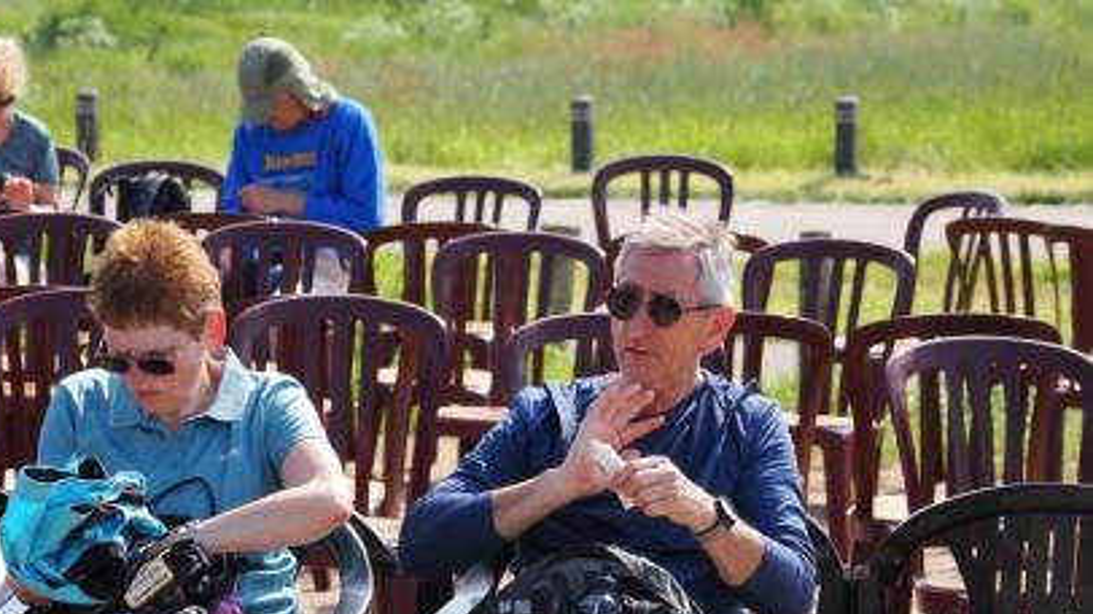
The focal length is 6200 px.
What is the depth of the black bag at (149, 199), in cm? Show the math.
Edges: (116, 203), (191, 197)
True size ≈ 25.8 cm
Size in the image = sqrt((191 - 116)^2 + (203 - 197)^2) = 75 px
Distance = focal length * true size / size in the image = 6200 * 25.8 / 75 = 2132.8 cm
